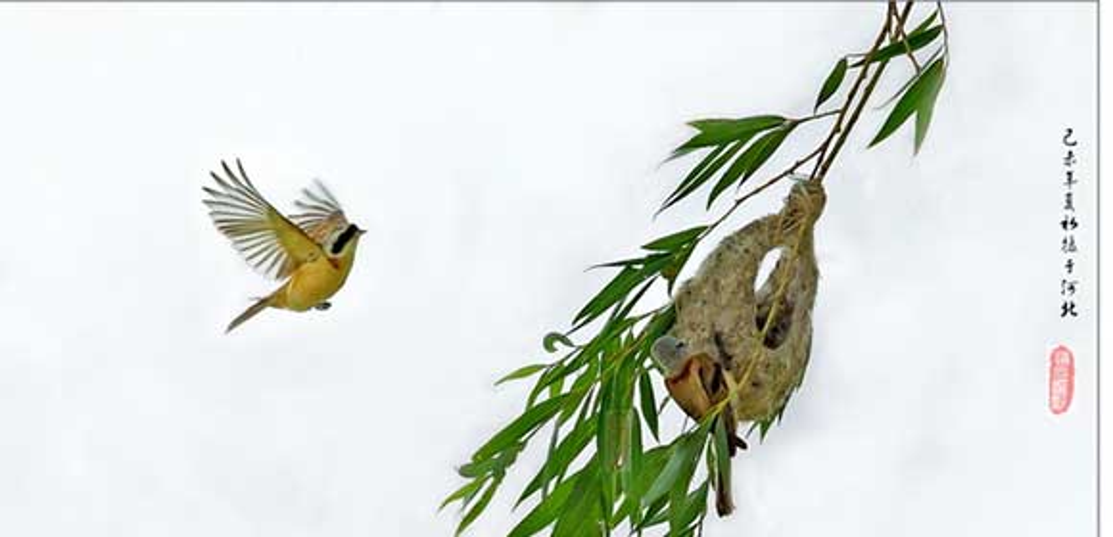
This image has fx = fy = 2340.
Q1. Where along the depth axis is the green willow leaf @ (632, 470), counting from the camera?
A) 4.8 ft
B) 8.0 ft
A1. A

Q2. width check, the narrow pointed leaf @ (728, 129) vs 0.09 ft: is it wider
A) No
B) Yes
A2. A

